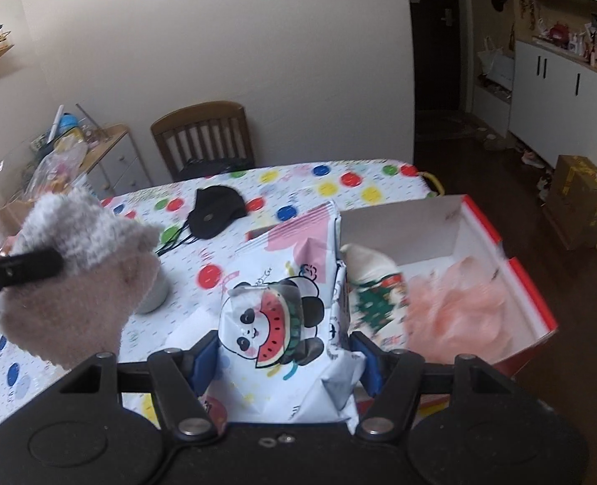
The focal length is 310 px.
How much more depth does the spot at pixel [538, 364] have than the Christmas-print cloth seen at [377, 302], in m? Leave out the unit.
0.501
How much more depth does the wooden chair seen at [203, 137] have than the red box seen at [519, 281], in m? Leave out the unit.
1.014
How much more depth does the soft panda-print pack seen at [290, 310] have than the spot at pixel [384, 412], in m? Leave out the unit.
0.066
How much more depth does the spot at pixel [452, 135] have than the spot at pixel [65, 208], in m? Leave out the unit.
2.119
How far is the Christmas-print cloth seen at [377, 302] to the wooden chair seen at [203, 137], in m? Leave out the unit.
1.163
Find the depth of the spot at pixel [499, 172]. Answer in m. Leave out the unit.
1.847
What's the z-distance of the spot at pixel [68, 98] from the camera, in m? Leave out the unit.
1.038
